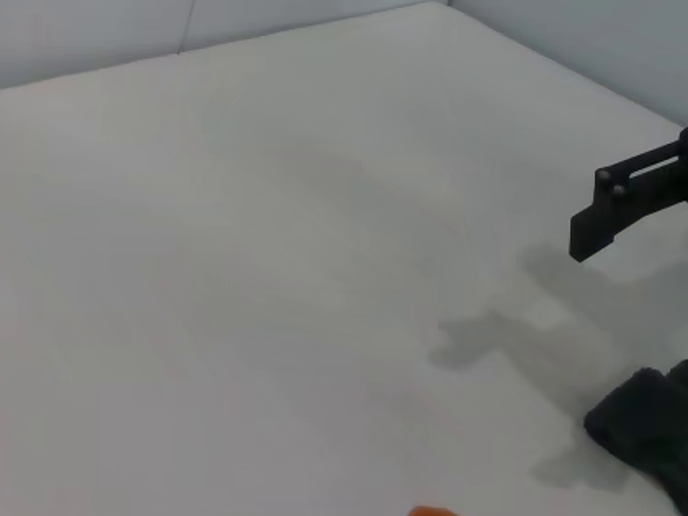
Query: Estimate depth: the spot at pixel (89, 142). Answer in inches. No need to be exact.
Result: ~19in.
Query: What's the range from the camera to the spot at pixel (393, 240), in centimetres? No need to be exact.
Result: ~51cm.
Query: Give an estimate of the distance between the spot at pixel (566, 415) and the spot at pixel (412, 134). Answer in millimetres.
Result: ~251mm.
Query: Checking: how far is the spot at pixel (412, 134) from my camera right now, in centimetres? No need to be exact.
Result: ~63cm.
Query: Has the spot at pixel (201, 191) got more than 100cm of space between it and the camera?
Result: No.
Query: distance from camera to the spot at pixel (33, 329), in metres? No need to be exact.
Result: ~0.36m.
